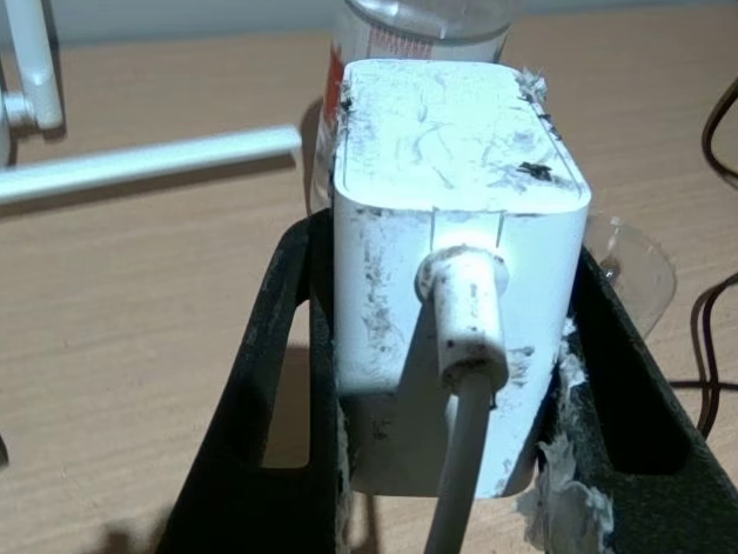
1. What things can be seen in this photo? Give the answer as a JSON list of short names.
["white power adapter with a cable", "black gripper jaws", "clear bottle or container", "white rod-like parts", "clear round plastic piece", "dark cables", "light wood-look table"]
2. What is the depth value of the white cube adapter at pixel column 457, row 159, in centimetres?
9cm.
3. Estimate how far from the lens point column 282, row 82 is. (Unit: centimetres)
41cm.
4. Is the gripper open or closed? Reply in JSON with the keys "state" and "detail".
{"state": "partly open", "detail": "the jaws are held apart by the white block gripped between them"}
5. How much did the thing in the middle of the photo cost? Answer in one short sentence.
I can't tell its price from the photo.
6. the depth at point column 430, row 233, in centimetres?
9cm.
